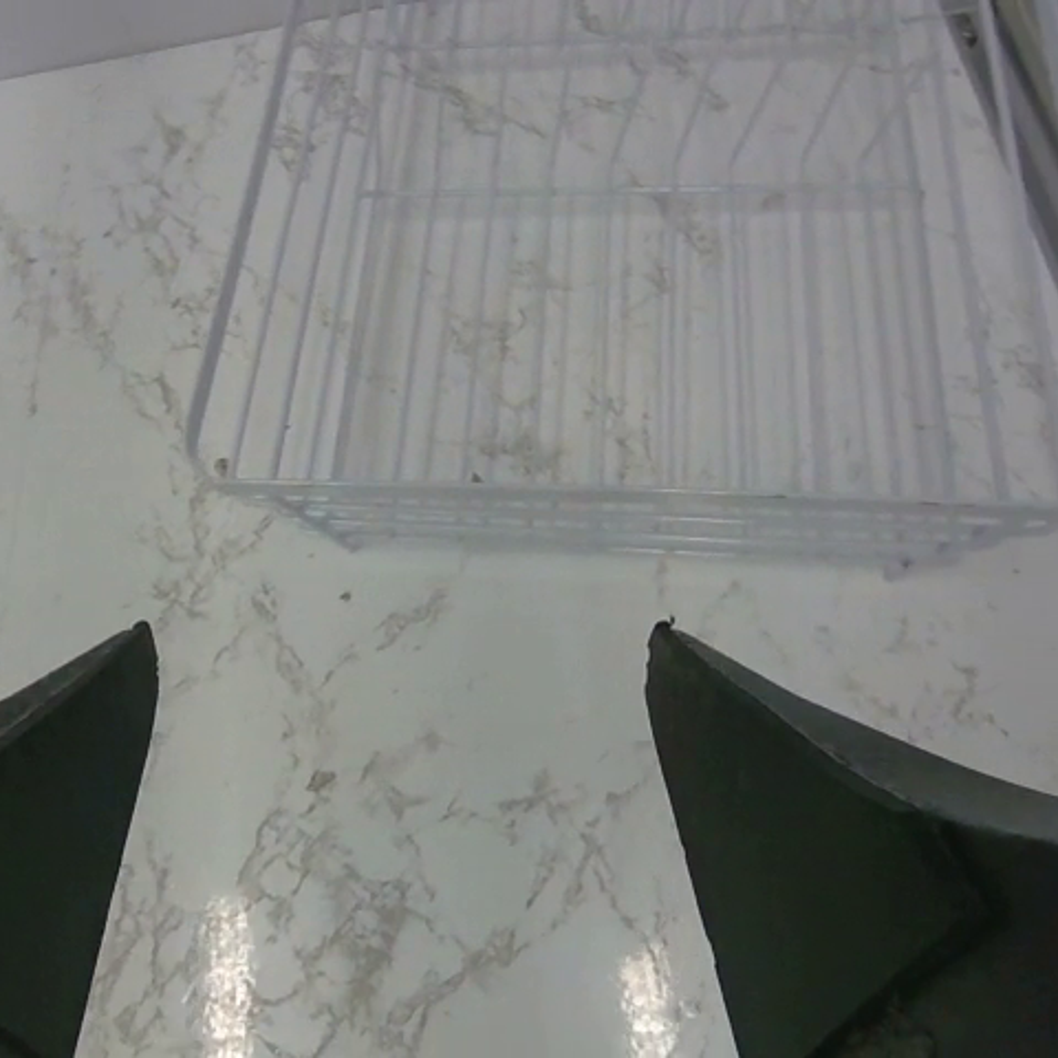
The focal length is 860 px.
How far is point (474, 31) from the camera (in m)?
0.52
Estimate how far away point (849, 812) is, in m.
0.08
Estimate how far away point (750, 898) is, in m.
0.10
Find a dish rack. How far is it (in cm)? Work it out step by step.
Location: (594, 274)
Edge pixels: (223, 284), (1056, 284)
Size in the image = 1056 − 223 = 833 px
Actual size ≈ 41.6 cm
Depth = focal length × actual size ÷ size in the image = 860 × 41.6 ÷ 833 = 42.9 cm
